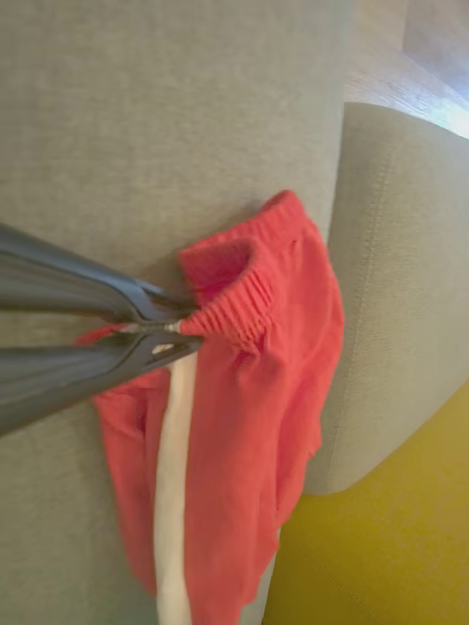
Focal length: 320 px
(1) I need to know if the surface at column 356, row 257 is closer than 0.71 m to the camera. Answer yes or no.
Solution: Yes.
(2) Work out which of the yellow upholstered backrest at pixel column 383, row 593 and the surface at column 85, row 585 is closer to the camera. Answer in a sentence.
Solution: Of the two, the yellow upholstered backrest at pixel column 383, row 593 and the surface at column 85, row 585, the one nearest the camera is the surface at column 85, row 585.
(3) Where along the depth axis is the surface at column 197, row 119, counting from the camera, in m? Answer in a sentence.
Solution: The picture puts the surface at column 197, row 119 at a depth of 0.140 m.
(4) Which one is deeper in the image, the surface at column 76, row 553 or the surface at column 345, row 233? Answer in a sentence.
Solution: Checking the surface at column 345, row 233 against the surface at column 76, row 553, the farther from the camera turns out to be the surface at column 345, row 233.
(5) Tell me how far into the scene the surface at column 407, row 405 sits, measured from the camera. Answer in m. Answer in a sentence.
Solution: From the lens, the surface at column 407, row 405 is about 0.564 m away.
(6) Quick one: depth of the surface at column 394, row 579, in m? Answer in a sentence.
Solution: The surface at column 394, row 579 lies at roughly 0.418 m from the camera.
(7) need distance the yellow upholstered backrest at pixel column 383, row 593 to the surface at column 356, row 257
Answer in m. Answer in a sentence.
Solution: A straight line from the yellow upholstered backrest at pixel column 383, row 593 to the surface at column 356, row 257 would be 0.452 m long.
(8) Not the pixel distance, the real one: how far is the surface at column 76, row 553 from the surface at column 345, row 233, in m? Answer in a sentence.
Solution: The distance from the surface at column 76, row 553 to the surface at column 345, row 233 is 0.362 m.
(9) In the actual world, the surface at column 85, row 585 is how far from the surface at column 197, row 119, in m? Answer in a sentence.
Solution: The surface at column 197, row 119 lies at a distance from the surface at column 85, row 585 of about 0.244 m.
